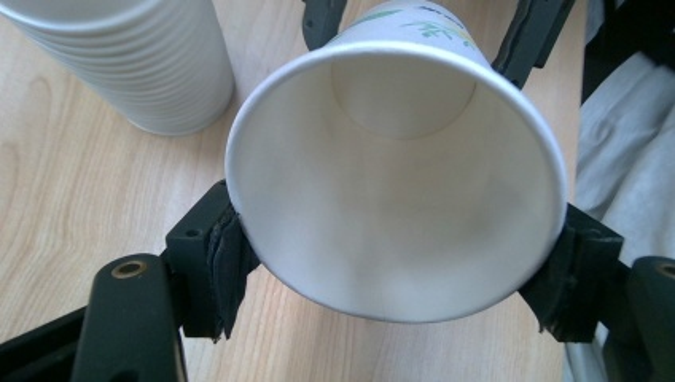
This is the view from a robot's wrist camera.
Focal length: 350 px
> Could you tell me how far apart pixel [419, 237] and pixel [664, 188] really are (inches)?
9.3
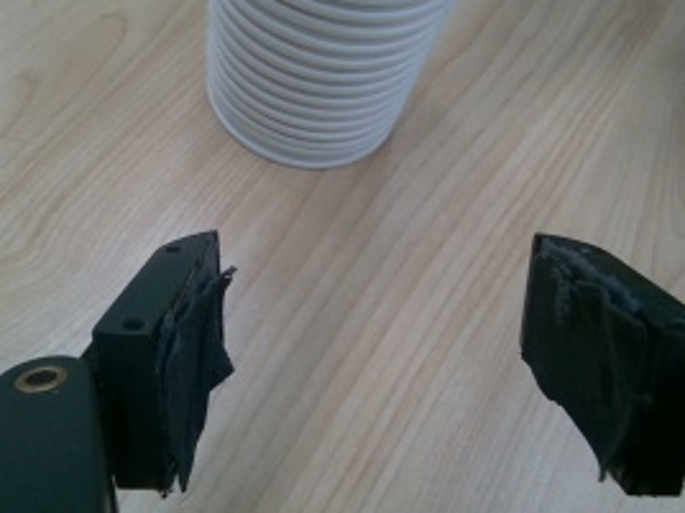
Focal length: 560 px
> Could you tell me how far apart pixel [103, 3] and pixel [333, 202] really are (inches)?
4.6
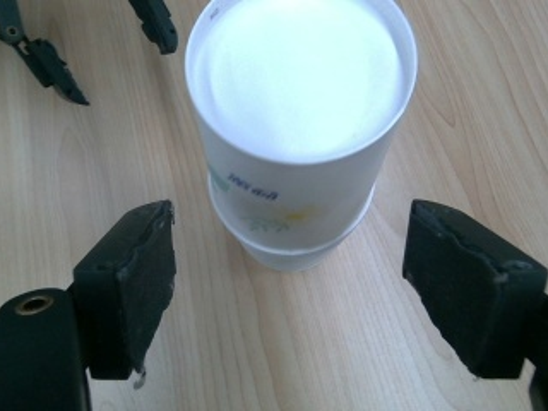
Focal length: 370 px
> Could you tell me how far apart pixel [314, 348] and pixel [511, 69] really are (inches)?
10.0
